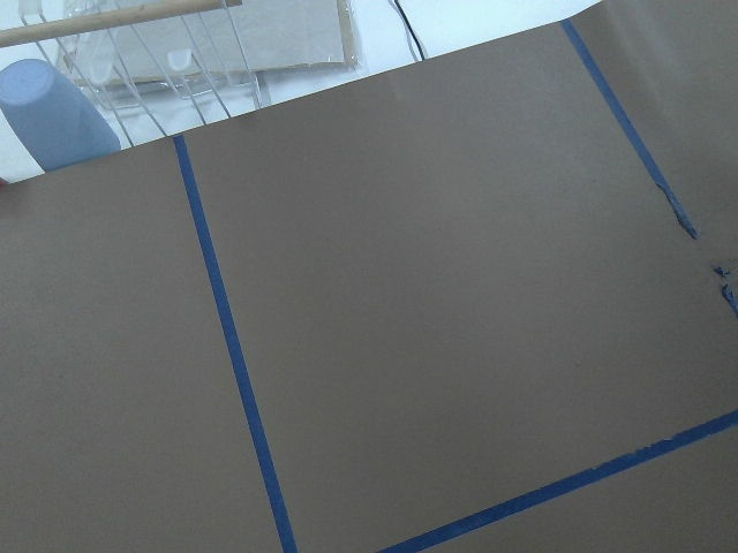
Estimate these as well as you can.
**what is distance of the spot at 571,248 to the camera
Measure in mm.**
466 mm

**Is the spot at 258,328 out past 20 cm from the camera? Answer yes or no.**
yes

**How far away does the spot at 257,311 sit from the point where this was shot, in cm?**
45.2 cm

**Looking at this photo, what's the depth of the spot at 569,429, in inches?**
16.5 in

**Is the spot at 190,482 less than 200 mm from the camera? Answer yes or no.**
no

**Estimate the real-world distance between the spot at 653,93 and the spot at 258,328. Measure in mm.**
432 mm

